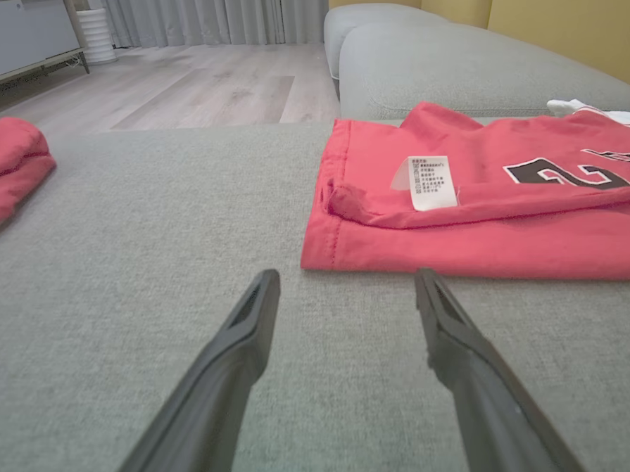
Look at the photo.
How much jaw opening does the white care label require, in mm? Around 25 mm
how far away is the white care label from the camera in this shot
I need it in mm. Around 201 mm
